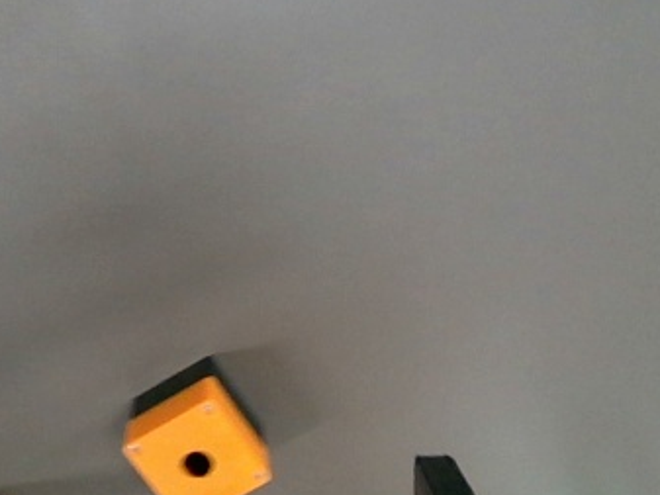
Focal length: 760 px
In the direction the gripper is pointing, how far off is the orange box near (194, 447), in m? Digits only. 0.335
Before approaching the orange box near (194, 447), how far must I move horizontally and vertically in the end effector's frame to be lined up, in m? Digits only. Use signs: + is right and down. (-0.018, 0.151)
